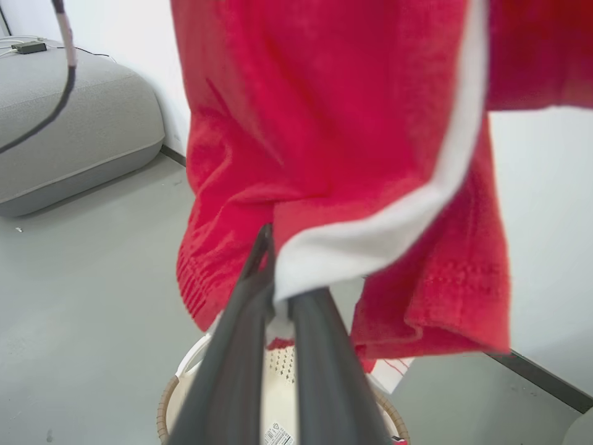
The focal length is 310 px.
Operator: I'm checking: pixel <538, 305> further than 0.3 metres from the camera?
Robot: yes
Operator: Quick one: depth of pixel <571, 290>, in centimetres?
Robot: Estimated at 44.1 centimetres.
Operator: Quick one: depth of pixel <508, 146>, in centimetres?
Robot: I'd say 42.7 centimetres.
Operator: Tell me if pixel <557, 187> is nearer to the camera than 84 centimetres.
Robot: yes
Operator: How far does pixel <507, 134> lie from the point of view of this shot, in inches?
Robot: Its depth is about 16.7 inches.
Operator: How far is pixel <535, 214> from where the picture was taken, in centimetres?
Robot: Its depth is about 43.6 centimetres.
